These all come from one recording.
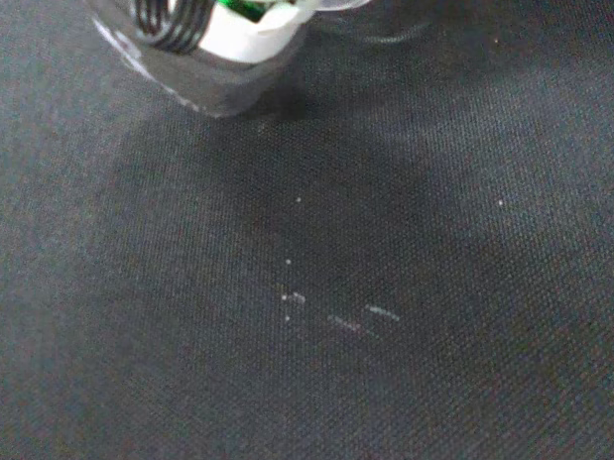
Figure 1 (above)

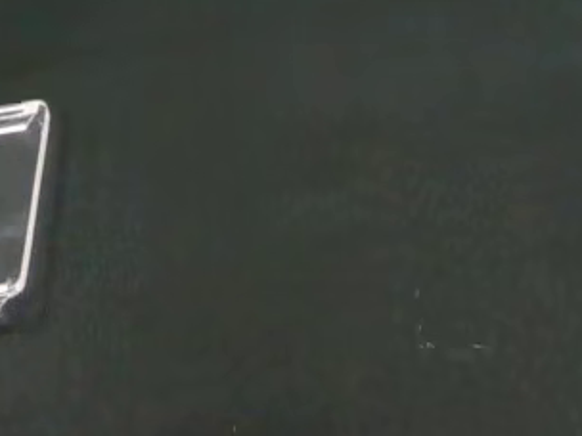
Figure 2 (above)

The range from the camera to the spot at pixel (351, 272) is 36 centimetres.
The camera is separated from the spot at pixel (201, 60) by 45 centimetres.
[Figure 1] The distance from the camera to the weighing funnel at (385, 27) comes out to 13 centimetres.
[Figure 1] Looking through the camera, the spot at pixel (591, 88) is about 11 centimetres away.
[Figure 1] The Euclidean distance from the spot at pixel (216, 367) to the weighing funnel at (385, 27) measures 8 centimetres.
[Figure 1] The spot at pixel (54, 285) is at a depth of 12 centimetres.
